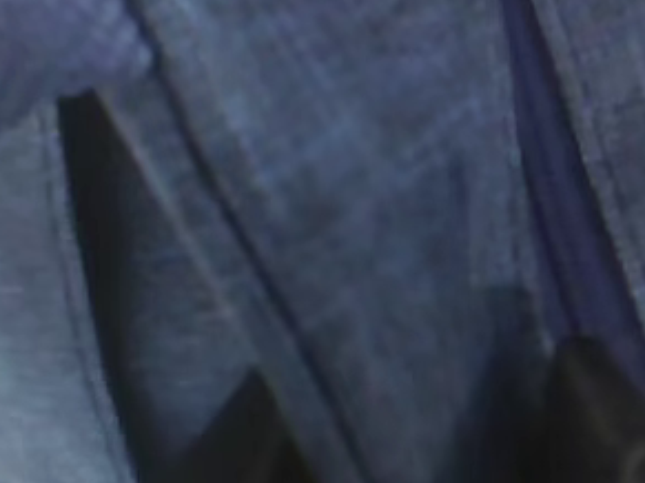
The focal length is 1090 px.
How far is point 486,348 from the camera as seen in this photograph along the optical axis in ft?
0.34

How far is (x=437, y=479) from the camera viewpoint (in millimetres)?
101

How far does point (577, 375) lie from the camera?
0.348 ft

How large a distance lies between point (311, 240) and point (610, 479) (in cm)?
3.1

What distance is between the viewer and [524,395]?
110mm

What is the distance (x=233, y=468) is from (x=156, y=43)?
0.04m

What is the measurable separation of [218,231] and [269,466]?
2.0 centimetres

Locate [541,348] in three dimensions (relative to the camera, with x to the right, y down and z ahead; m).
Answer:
(0.023, 0.011, 0.112)

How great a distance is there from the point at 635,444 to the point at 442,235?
2.4 centimetres

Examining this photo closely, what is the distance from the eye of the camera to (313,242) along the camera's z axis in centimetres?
9.3

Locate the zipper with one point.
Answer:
(541, 98)

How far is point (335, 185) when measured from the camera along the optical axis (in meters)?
0.09

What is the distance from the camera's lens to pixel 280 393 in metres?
0.10

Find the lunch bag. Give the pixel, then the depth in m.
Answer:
(373, 36), 0.095 m

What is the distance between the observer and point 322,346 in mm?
93

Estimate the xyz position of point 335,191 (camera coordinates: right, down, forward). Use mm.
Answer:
(1, -4, 93)
